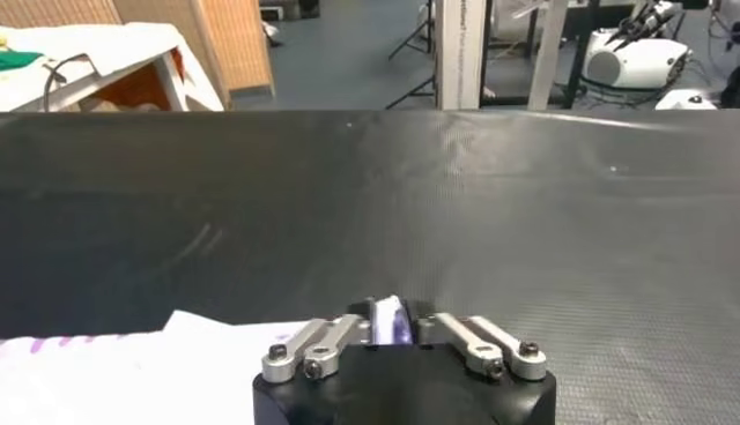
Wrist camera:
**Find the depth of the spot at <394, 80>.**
9.1 ft.

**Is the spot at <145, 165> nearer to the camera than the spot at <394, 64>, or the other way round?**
The spot at <145, 165>.

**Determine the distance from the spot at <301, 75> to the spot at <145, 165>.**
9.1 ft.

